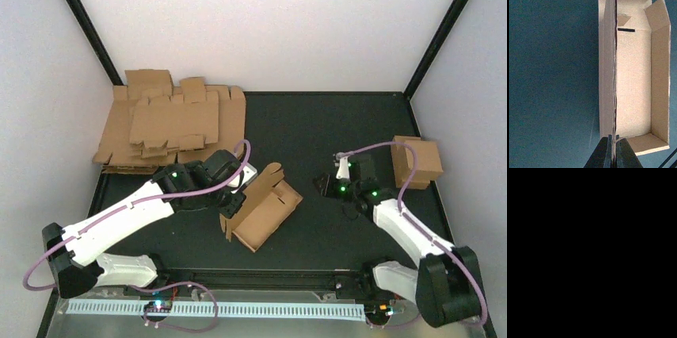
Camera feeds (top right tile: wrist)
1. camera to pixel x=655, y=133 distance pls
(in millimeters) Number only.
249
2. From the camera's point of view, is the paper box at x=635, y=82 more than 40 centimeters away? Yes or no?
no
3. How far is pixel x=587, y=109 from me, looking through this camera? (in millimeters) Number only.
287
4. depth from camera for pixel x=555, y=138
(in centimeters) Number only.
28.6
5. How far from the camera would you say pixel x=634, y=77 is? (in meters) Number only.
0.252
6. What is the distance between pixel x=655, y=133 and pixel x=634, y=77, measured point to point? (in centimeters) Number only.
9.4
